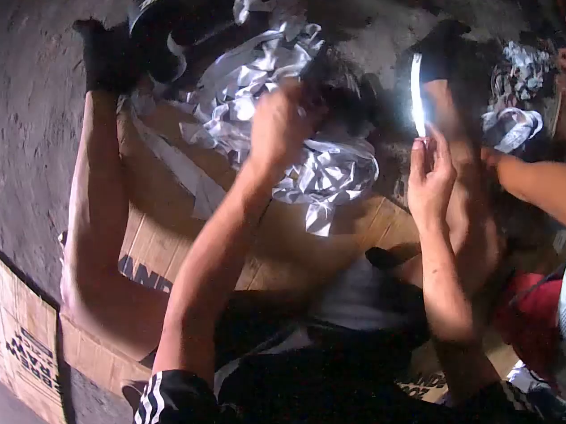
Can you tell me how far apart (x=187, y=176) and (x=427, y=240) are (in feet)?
1.463

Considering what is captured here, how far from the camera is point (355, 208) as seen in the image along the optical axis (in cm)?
56.0

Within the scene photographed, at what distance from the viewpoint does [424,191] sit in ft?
1.175

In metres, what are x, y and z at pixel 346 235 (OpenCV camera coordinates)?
(0.134, 0.050, 0.568)

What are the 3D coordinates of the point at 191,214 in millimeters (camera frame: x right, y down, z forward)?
(-183, 5, 531)

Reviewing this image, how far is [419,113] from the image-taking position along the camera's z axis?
0.375 m

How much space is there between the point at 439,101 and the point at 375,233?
0.327 metres

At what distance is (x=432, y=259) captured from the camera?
366 mm

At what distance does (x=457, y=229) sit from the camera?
448mm

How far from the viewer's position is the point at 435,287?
361mm

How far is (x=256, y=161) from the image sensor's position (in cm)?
34.9

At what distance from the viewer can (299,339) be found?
1.482 feet

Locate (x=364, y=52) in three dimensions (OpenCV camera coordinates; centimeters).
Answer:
(17.9, -36.8, 53.4)

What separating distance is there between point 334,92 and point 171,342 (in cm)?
53.5

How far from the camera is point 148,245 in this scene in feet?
1.764
